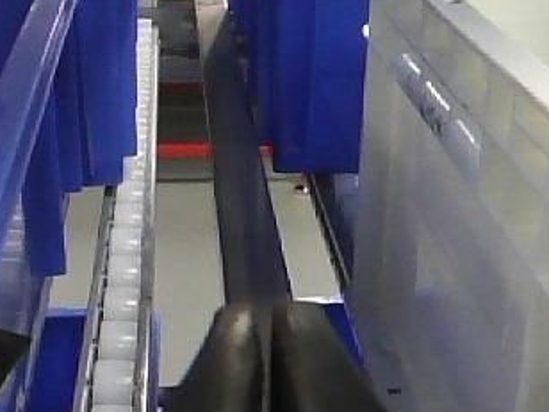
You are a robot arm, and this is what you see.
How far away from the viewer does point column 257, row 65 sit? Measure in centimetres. About 67.9 centimetres from the camera.
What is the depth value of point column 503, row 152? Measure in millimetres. Somewhere near 281 millimetres.
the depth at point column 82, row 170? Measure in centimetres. About 59.6 centimetres.
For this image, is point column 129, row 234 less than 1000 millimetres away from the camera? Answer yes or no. yes
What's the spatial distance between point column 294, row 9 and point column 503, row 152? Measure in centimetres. About 37.8 centimetres apart.
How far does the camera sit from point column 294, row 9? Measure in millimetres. I'd estimate 633 millimetres.
